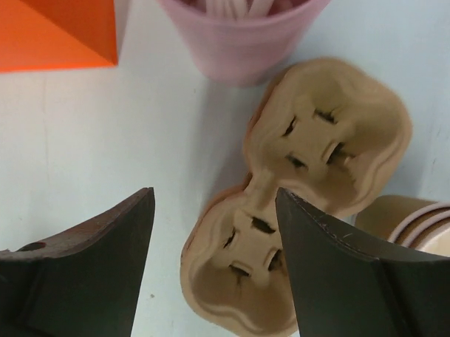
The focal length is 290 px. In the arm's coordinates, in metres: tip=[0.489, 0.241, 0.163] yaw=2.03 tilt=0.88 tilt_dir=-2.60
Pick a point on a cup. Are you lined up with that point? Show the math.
Cup: at (236, 52)
Where the gripper would land if lowered straight down: (229, 176)
Offset right in the picture ≈ 0.011 m
Offset up in the picture ≈ 0.078 m
Picture right, in the arm's axes = (cos(yaw), sin(yaw)) = (cos(2.03), sin(2.03)) = (-0.443, 0.896)
Picture up, in the arm's axes = (-sin(yaw), cos(yaw)) = (-0.896, -0.443)
Move = offset right × picture right + offset up × picture up = 0.011 × (-0.443, 0.896) + 0.078 × (-0.896, -0.443) = (-0.075, -0.025) m
Goal = tip + move = (0.489, 0.241) + (-0.075, -0.025) = (0.414, 0.216) m
Distance to move = √((-0.075)² + (-0.025)²) = 0.079 m
Lined up (within 0.02 m)? 0.079 ≥ 0.02, so no
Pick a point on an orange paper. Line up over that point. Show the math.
Orange paper: at (37, 26)
Where the gripper would land if lowered straight down: (229, 176)
Offset right in the picture ≈ -0.111 m
Offset up in the picture ≈ 0.100 m
Picture right, in the arm's axes = (cos(yaw), sin(yaw)) = (cos(2.03), sin(2.03)) = (-0.443, 0.896)
Picture up, in the arm's axes = (-sin(yaw), cos(yaw)) = (-0.896, -0.443)
Move = offset right × picture right + offset up × picture up = -0.111 × (-0.443, 0.896) + 0.100 × (-0.896, -0.443) = (-0.040, -0.144) m
Goal = tip + move = (0.489, 0.241) + (-0.040, -0.144) = (0.449, 0.097) m
Distance to move = √((-0.040)² + (-0.144)²) = 0.149 m
Already lined up (within 0.02 m)? 0.149 ≥ 0.02, so no
